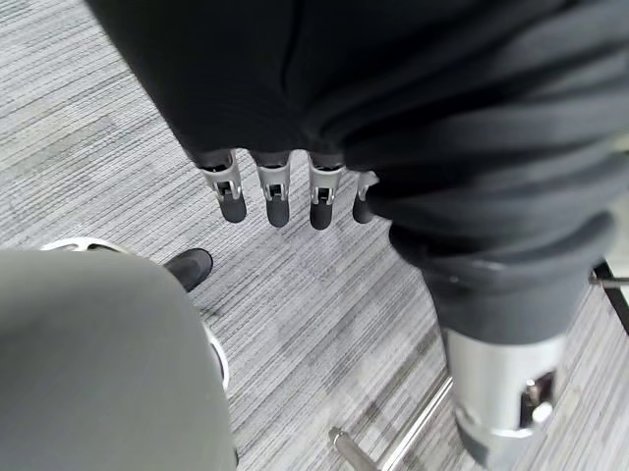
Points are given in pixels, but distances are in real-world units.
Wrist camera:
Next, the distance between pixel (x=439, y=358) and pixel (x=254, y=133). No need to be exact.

847 millimeters.

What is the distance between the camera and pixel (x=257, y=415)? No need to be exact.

636 millimeters.

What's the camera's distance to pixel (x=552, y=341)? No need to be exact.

70 millimeters.

